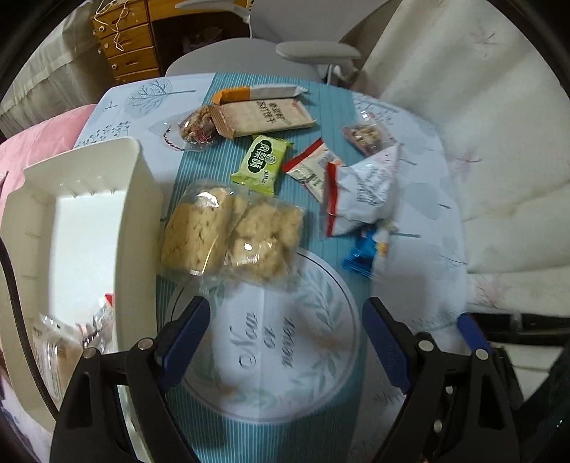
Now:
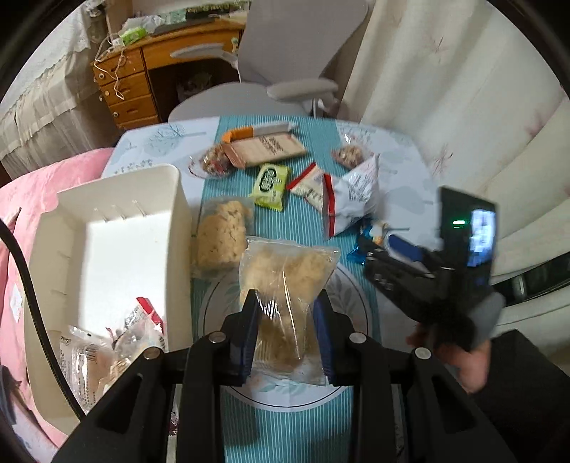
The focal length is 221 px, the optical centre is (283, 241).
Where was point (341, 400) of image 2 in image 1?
[313, 419]
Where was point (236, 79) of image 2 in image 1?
[246, 35]
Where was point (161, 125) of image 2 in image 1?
[150, 81]
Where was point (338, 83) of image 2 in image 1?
[360, 51]
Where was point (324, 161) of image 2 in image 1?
[333, 139]
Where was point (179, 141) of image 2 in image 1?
[163, 99]
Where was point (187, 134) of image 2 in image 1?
[175, 91]
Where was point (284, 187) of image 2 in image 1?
[280, 167]
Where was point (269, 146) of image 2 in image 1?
[268, 113]
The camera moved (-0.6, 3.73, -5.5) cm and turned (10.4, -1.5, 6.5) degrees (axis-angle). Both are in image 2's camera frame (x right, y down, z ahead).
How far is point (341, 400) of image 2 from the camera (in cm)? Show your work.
In image 1: (313, 419)
Lens distortion: too large to triangulate
Depth ≈ 20.4 cm
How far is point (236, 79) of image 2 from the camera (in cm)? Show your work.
In image 1: (246, 35)
Lens distortion: too large to triangulate
Depth ≈ 119.4 cm
